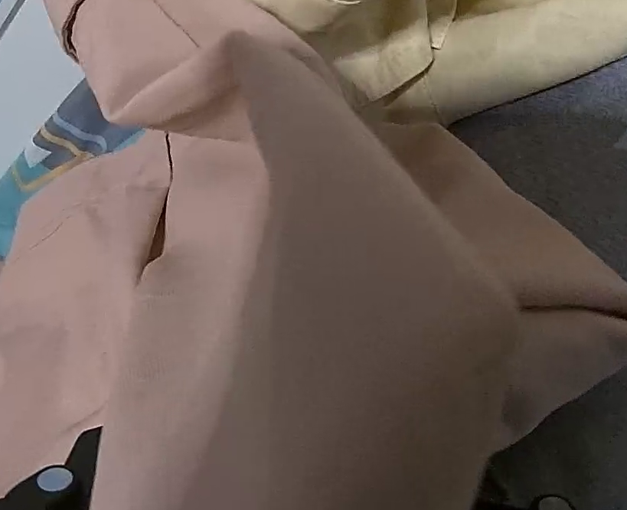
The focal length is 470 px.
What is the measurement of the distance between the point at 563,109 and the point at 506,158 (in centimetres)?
2.3

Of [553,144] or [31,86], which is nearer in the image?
[553,144]

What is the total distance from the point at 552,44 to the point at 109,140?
40.0 centimetres

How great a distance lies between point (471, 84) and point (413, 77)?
0.02 m

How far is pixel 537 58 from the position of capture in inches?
4.52

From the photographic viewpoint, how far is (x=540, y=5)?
4.19 inches

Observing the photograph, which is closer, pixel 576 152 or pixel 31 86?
pixel 576 152

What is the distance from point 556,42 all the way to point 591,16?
0.046ft

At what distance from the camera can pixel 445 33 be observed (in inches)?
4.96

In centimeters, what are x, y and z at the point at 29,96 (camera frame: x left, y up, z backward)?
(27.5, 16.4, -38.8)

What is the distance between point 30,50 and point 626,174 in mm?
441

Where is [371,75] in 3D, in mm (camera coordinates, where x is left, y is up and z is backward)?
(-19, 54, -137)

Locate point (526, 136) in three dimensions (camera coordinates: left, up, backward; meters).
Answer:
(-0.062, 0.033, -0.123)

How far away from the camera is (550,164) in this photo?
0.11m

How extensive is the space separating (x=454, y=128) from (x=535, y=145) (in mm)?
30

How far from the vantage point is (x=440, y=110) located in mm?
141

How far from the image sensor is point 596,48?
104 mm

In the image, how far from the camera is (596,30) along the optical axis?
0.10m

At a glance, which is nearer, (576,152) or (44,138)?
(576,152)

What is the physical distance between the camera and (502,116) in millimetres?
131

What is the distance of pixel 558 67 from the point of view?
0.371 ft
